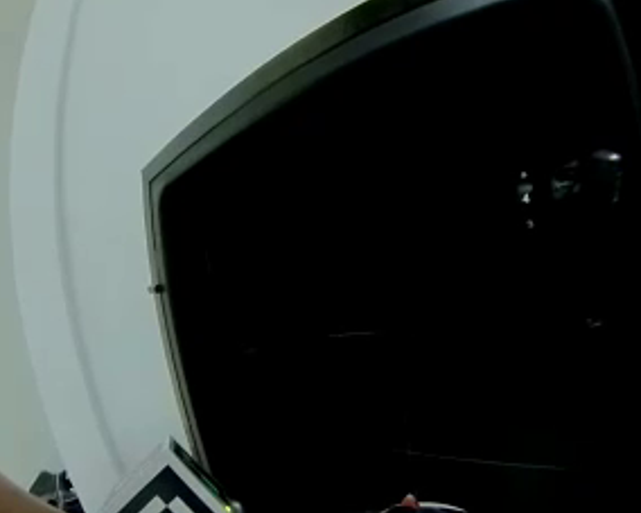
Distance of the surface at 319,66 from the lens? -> 0.180 meters
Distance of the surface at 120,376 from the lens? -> 0.603 meters
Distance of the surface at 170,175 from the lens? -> 0.285 meters
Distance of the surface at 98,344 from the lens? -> 0.601 meters
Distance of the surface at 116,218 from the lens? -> 0.648 meters
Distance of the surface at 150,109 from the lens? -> 0.697 meters
